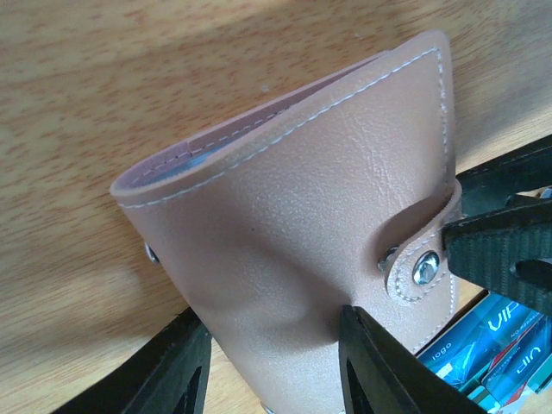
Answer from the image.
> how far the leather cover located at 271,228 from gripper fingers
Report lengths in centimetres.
About 3.9 centimetres
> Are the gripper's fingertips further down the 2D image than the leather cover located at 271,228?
Yes
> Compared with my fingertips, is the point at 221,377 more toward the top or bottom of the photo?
Bottom
